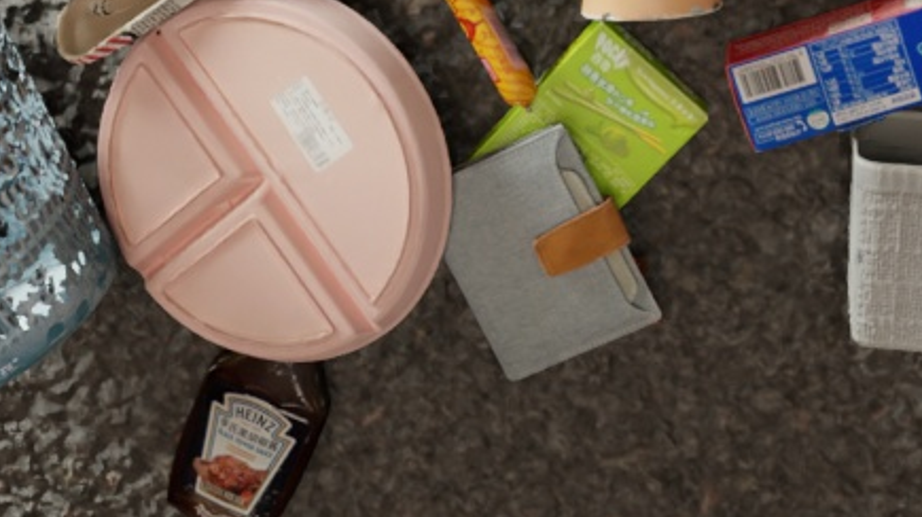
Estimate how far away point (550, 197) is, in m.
1.100
